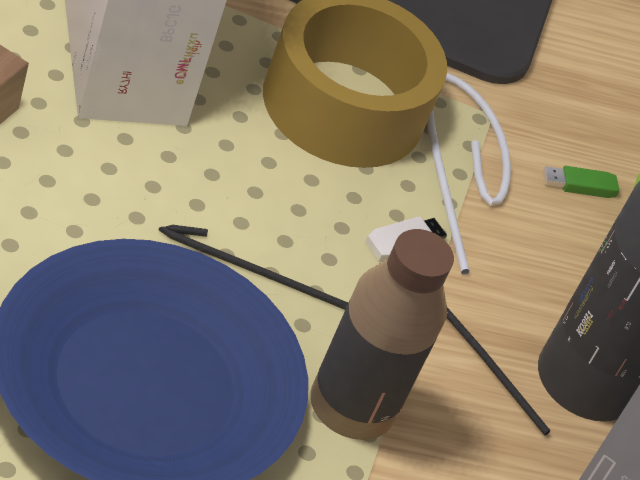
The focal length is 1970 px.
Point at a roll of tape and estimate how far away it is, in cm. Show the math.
Pixel: (340, 110)
Edge pixels: (274, 51), (433, 107)
Size in the image = √((433 − 274)² + (107 − 51)²) = 169 px
Real size ≈ 9.9 cm
Depth = focal length × real size / size in the image = 1970 × 9.9 / 169 = 115.4 cm
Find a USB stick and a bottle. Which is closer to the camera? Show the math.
USB stick: at (582, 181), depth ≈ 119.4 cm
Bottle: at (384, 338), depth ≈ 96.7 cm
Depths: 96.7 < 119.4
Closer: bottle
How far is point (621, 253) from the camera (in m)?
1.005
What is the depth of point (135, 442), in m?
0.982
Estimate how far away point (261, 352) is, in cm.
103.1
